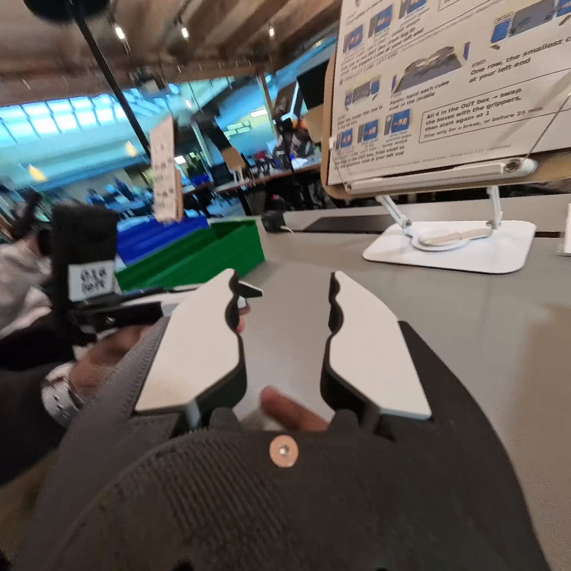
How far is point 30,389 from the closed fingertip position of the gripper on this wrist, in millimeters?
248

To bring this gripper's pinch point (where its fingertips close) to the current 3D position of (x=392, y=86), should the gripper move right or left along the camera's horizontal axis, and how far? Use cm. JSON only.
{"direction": "right", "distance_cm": 14.2}

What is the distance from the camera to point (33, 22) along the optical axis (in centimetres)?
336.3

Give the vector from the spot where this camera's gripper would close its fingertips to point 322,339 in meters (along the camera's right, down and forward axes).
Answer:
(0.049, 0.079, 0.173)

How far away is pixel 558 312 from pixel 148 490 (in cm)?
36.8

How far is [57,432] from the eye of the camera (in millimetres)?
213

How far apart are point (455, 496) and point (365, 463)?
0.64 inches

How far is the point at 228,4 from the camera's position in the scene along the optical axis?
423.7 centimetres

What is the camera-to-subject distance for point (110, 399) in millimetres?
64

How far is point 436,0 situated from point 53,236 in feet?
1.531

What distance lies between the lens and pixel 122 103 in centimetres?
149.9

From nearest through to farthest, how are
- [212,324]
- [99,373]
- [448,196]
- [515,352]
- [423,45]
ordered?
[212,324], [99,373], [515,352], [423,45], [448,196]

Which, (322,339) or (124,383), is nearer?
(124,383)

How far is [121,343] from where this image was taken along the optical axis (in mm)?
185

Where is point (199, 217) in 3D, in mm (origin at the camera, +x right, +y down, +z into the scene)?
(-313, -249, 874)

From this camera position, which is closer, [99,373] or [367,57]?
[99,373]

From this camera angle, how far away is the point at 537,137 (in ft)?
0.758

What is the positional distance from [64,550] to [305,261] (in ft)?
1.662

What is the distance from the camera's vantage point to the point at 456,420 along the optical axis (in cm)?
6.1

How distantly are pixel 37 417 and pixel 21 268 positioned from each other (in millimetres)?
678

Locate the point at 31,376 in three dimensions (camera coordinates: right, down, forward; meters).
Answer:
(-0.228, 0.082, 0.215)

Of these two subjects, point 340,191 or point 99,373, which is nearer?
point 99,373

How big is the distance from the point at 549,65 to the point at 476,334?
10.22 inches

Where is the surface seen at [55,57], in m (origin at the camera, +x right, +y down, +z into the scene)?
(-3.963, -3.922, 4.128)

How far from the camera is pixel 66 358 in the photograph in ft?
2.407

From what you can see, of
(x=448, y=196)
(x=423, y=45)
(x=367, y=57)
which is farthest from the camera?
(x=448, y=196)

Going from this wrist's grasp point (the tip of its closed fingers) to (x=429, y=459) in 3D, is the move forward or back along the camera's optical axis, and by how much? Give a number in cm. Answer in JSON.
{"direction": "back", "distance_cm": 9.3}
